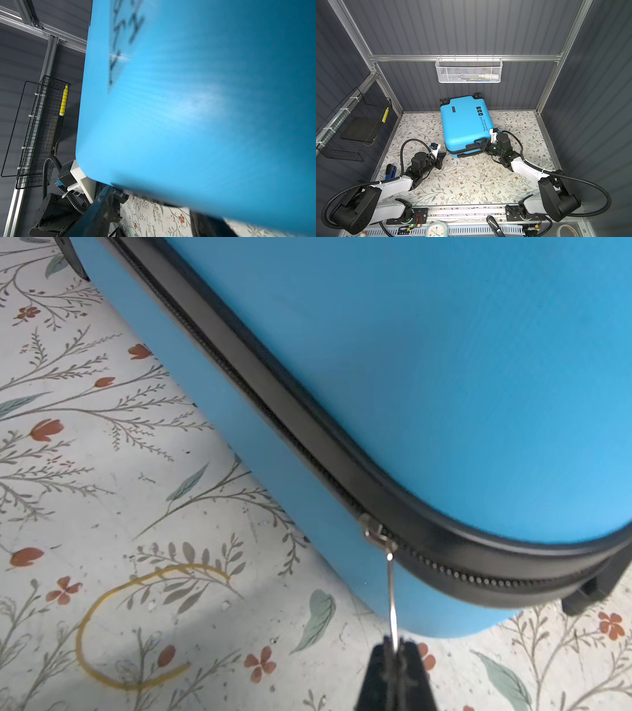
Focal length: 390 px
Compared with the spot at column 450, row 488, is the slider at column 376, row 531 farther from the camera?
yes
Estimate how far from the lens the spot at column 432, row 279 is. Measure in metres.
0.056 metres
the spot at column 536, row 707 vs the spot at column 59, row 470, which is further away
the spot at column 59, row 470
Which has the larger depth value, the spot at column 480, row 541 or the spot at column 581, row 255?
the spot at column 480, row 541
